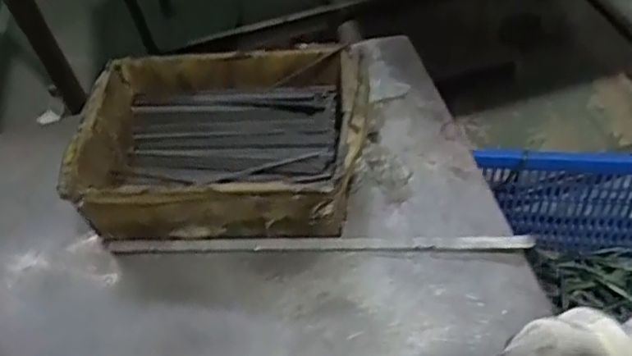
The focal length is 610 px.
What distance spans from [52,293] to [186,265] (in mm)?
117

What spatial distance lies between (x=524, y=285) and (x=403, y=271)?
0.095 m

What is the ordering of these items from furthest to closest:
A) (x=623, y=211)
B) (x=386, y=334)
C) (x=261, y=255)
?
1. (x=623, y=211)
2. (x=261, y=255)
3. (x=386, y=334)

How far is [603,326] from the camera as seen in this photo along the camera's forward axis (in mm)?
409

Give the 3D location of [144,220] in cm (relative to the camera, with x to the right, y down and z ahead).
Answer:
(-14.6, 3.6, 51.6)

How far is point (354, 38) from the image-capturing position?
4.837 feet

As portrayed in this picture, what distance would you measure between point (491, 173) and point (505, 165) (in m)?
0.056

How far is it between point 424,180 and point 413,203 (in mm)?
28

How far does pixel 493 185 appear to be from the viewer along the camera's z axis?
1168 millimetres

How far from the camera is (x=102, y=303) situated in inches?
19.84

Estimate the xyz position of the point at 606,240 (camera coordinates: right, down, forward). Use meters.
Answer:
(0.566, 0.123, 1.190)

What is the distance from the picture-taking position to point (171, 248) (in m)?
0.527

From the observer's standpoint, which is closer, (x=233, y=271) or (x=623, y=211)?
(x=233, y=271)

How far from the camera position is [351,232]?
51.6 centimetres

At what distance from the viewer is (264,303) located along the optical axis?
48.7cm

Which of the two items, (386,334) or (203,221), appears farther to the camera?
(203,221)

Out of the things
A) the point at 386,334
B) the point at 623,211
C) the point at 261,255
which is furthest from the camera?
the point at 623,211

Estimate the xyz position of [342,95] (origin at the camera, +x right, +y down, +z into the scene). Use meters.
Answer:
(0.024, -0.076, 0.558)

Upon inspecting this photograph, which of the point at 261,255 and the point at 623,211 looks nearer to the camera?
the point at 261,255

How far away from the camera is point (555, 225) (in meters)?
1.189

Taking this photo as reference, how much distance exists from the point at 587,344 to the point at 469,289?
11.1 cm

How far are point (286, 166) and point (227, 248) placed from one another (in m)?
0.088

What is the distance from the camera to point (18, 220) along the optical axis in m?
0.578
